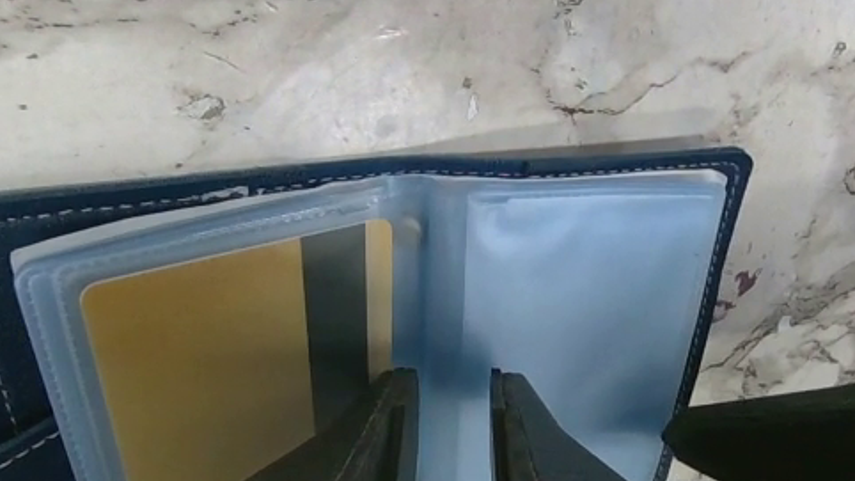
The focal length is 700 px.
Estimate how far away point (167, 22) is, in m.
0.107
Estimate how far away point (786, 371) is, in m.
0.248
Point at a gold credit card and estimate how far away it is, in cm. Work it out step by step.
Pixel: (233, 354)
Edges: (108, 408), (391, 344)
Span in the image = √((391 - 108)² + (408 - 344)²) = 290 px
Real span ≈ 5.3 cm
Distance = focal length × real span / span in the image = 700 × 5.3 / 290 = 12.8 cm
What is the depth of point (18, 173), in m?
0.107
